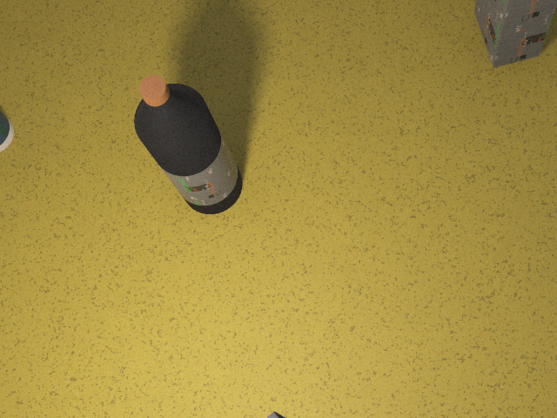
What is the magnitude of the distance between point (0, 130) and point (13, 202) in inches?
4.21

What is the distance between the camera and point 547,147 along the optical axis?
3.746 ft

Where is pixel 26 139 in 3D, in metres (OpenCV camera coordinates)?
(-0.377, -0.104, 1.253)

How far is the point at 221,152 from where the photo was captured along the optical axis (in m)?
1.045

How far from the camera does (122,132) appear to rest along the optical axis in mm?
1235

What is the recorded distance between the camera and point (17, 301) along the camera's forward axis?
1174mm

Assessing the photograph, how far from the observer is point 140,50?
1.274 metres

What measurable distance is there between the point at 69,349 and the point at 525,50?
2.464 feet

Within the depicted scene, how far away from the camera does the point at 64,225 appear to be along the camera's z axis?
120.1cm

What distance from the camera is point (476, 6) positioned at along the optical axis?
1.196m

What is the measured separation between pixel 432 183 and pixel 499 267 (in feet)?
0.476

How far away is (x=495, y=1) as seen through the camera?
1.086m

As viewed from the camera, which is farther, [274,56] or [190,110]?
[274,56]

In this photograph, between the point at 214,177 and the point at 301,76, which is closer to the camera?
the point at 214,177

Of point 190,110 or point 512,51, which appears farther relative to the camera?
point 512,51

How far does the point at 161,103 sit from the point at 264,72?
1.174 ft

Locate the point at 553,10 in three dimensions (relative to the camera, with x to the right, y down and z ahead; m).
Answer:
(0.351, -0.254, 1.068)
